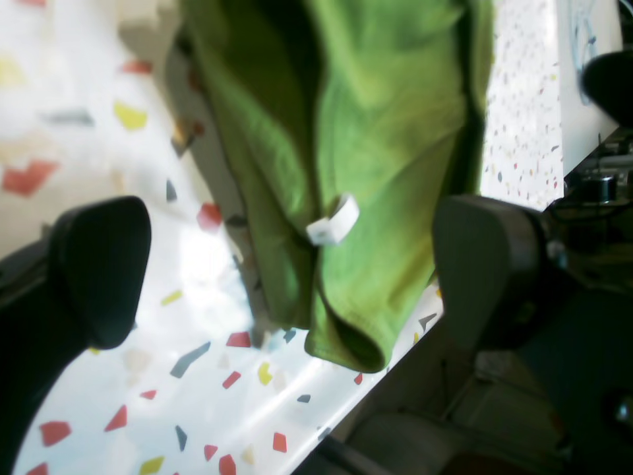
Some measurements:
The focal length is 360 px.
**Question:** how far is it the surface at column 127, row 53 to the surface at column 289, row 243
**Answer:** roughly 9.5 centimeters

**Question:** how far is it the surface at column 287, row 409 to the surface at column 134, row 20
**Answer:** roughly 18.8 centimeters

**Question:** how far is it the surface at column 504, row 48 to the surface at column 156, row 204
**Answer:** roughly 43.4 centimeters

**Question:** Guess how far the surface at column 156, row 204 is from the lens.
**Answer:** roughly 14.0 centimeters

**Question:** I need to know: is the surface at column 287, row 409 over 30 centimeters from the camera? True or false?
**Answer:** false

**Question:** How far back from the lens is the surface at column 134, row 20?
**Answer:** roughly 13.2 centimeters

